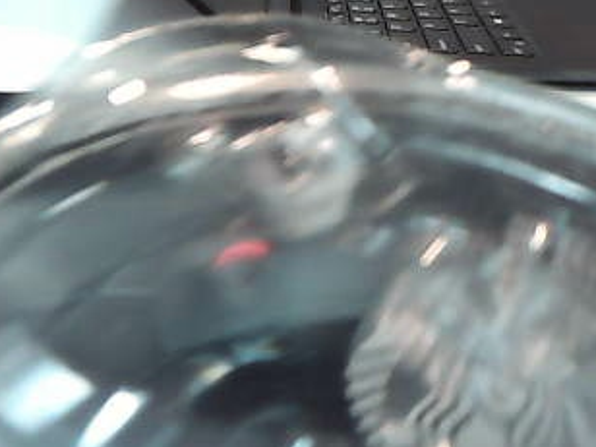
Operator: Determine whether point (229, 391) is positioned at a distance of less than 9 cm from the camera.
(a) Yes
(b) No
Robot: (b) No
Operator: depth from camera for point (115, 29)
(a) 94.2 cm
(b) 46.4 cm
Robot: (b) 46.4 cm
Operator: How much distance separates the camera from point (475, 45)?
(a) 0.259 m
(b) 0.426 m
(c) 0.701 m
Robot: (b) 0.426 m
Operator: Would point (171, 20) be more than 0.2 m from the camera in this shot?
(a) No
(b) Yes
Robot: (b) Yes
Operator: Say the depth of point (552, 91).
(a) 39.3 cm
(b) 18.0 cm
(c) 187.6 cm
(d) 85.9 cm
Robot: (a) 39.3 cm
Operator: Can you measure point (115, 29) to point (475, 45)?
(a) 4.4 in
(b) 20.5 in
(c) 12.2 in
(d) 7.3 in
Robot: (d) 7.3 in
